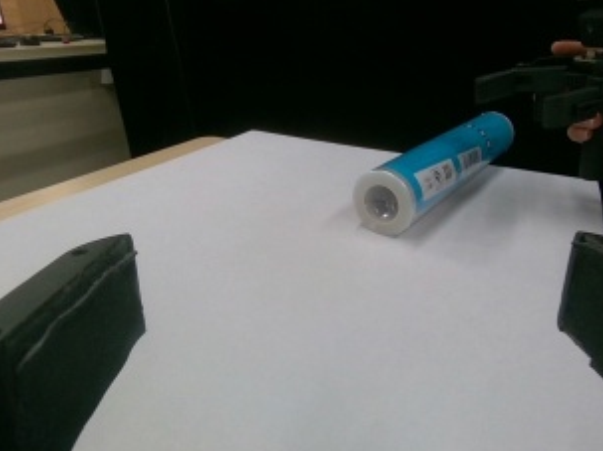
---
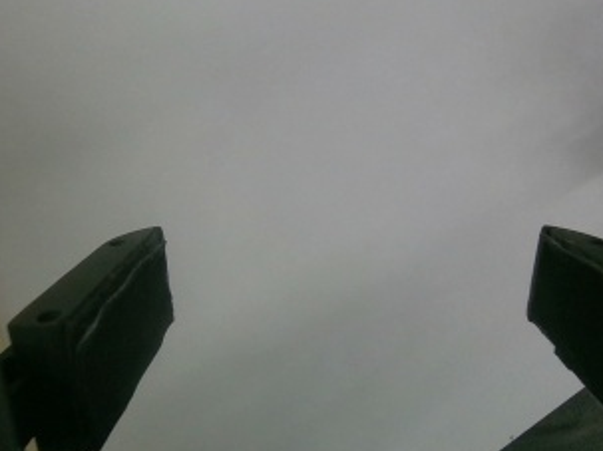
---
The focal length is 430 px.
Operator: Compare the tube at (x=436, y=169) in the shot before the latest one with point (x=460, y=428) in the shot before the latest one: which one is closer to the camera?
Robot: point (x=460, y=428) in the shot before the latest one
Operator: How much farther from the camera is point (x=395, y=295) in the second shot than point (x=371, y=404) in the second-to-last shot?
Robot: 0.061 metres
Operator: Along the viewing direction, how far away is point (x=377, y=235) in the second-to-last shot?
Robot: 0.383 metres
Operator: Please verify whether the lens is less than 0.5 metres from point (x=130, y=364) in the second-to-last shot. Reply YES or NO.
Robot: YES
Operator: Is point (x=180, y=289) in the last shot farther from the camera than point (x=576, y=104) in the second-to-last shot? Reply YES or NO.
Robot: NO
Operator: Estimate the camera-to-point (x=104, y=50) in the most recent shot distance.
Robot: 0.249 metres
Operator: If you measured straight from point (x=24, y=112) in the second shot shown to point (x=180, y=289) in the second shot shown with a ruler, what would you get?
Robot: 0.128 metres
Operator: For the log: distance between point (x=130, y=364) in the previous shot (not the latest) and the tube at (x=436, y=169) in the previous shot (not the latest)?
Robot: 0.296 metres
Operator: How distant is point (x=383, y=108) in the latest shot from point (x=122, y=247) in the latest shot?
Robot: 0.243 metres
